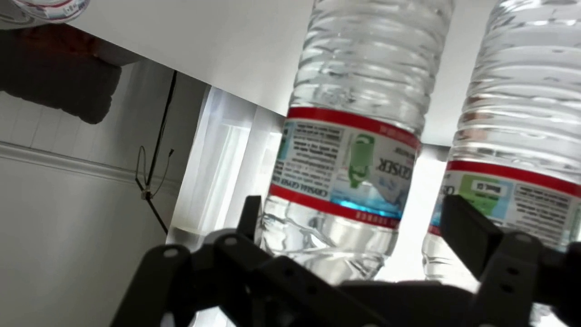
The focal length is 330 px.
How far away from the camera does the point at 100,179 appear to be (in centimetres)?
204.3

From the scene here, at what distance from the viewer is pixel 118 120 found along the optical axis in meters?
2.032

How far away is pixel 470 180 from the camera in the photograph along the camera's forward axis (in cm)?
15.8

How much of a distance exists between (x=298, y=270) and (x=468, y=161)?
0.112m

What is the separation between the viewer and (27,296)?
1.967 m

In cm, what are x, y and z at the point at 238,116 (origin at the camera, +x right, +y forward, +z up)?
(-22.9, 138.0, 20.1)

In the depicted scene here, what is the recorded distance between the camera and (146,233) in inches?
91.13

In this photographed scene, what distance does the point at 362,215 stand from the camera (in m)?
0.139

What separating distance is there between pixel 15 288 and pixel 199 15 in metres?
2.346

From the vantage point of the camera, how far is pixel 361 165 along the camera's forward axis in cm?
13.9

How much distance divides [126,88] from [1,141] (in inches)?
26.66

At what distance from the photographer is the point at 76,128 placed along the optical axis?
1909 mm

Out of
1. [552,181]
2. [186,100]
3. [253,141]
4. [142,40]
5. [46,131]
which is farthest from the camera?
[186,100]

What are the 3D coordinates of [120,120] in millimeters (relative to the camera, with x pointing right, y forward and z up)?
(-1058, 2040, 275)

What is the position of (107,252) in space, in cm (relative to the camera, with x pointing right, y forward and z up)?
(-121.9, 218.9, -57.4)

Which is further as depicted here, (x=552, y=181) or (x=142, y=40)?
(x=142, y=40)

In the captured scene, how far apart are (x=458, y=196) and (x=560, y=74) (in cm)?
7.1

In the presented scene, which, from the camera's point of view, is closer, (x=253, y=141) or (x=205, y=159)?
(x=253, y=141)

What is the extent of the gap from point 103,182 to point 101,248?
1.462ft

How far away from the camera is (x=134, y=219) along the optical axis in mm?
2241

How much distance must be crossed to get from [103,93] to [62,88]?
0.487 feet

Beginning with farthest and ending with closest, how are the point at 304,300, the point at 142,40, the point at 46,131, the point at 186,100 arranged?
the point at 186,100 → the point at 46,131 → the point at 142,40 → the point at 304,300
